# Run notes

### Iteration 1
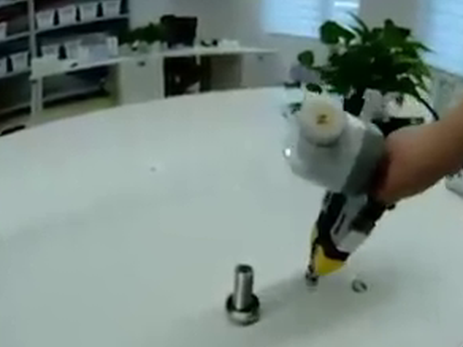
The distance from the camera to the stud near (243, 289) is 31.8 cm.
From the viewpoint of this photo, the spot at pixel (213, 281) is 38.9 cm away.
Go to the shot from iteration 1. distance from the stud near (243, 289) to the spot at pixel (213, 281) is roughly 8.0 cm
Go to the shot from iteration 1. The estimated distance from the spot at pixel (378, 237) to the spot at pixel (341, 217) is 21.4 cm.

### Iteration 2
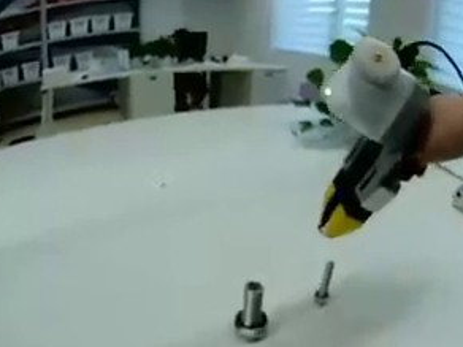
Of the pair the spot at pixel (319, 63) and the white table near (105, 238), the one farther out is the spot at pixel (319, 63).
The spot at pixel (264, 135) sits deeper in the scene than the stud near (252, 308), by 70.4 cm.
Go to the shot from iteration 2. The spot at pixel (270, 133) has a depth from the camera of 105.0 cm.
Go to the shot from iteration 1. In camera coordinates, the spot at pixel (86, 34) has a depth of 456.2 cm.
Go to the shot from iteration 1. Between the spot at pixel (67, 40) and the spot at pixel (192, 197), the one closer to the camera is the spot at pixel (192, 197).
